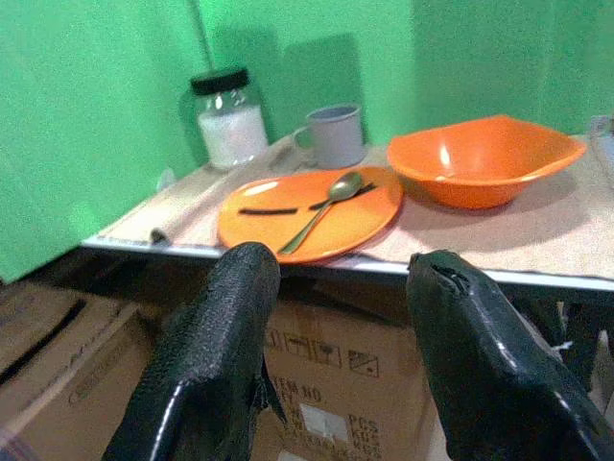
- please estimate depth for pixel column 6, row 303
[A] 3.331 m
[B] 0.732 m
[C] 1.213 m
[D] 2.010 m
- [B] 0.732 m
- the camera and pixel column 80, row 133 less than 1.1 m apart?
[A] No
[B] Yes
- [B] Yes
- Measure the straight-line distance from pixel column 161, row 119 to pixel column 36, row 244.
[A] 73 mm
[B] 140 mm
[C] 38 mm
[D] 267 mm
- [D] 267 mm
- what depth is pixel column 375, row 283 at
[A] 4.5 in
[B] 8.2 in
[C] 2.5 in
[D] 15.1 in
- [D] 15.1 in
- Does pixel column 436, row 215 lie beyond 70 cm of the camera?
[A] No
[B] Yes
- [A] No
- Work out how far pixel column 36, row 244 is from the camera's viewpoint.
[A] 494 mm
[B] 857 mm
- [A] 494 mm
